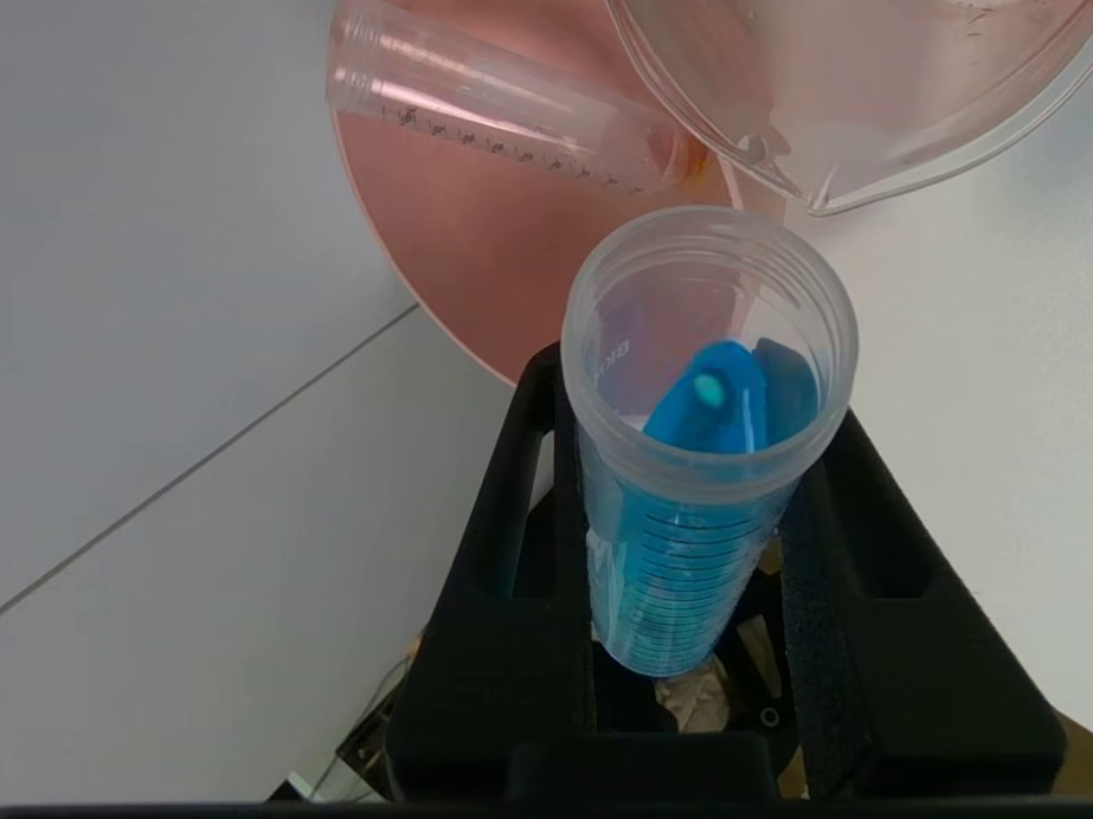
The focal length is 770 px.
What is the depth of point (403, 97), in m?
0.207
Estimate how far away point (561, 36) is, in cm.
23.9
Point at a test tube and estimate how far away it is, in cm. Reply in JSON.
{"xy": [420, 78], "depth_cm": 20.7}
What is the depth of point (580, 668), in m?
0.072
